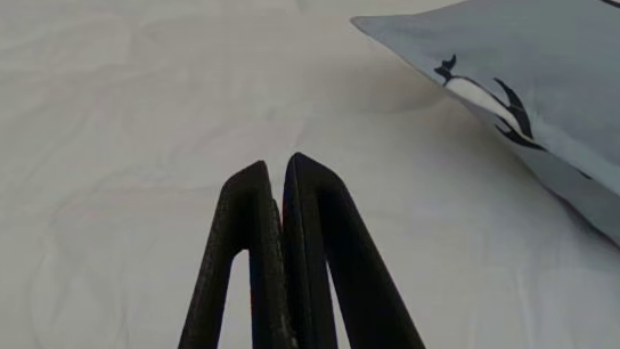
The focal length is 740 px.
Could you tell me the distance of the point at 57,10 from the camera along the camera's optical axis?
0.696m

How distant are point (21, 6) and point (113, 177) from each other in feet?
0.913

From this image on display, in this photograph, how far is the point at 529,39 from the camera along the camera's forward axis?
1.752 ft

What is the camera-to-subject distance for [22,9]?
686mm

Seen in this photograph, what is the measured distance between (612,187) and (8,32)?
19.90 inches

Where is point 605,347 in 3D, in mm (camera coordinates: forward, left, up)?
(460, -173, -103)

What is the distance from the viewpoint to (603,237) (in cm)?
52.8

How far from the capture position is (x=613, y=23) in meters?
0.511

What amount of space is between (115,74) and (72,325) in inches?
10.56

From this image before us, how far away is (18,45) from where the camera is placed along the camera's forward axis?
636 millimetres

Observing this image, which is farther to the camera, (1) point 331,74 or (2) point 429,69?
(1) point 331,74

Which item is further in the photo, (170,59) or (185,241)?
(170,59)

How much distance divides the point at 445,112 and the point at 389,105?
46 millimetres

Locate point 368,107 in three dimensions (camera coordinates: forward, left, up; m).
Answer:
(0.634, -0.045, 0.055)

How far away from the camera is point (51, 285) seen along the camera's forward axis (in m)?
0.432

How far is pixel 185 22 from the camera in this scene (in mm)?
712

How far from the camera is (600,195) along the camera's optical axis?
0.490 meters

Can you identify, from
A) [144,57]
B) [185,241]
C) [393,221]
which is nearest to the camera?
[185,241]

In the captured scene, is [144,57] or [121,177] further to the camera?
[144,57]

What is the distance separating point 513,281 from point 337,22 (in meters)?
0.358

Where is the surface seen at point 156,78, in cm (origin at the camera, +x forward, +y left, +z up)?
(62.5, 13.3, 8.2)

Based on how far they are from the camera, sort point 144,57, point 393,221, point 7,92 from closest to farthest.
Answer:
1. point 393,221
2. point 7,92
3. point 144,57

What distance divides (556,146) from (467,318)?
12.7cm
